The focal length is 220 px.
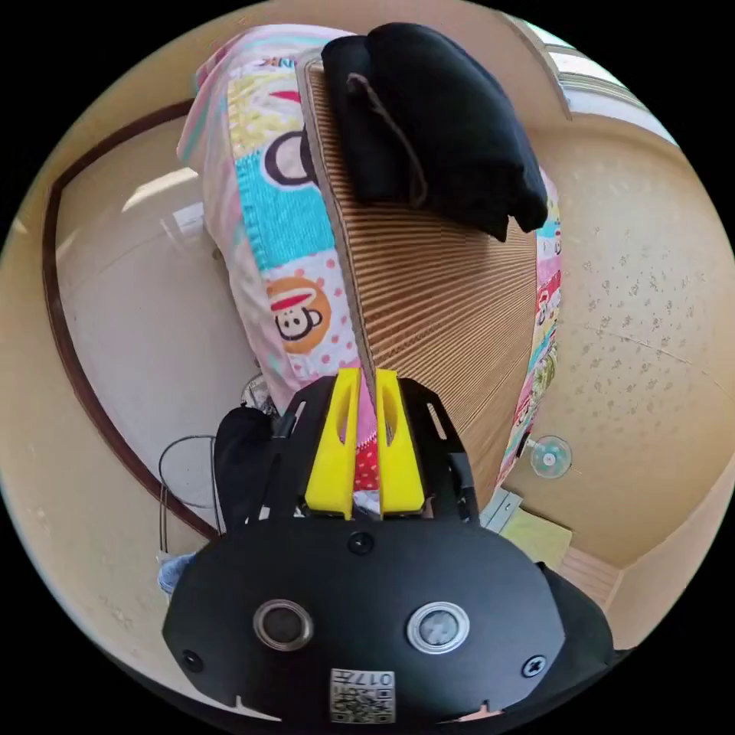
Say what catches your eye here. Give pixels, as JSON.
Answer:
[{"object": "black pants", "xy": [440, 122]}, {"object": "brown string", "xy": [398, 130]}, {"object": "bright patchwork sheet", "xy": [283, 230]}, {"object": "ribbed mat", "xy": [452, 306]}]

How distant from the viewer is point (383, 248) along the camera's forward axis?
0.684 ft

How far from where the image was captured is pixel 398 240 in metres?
0.22
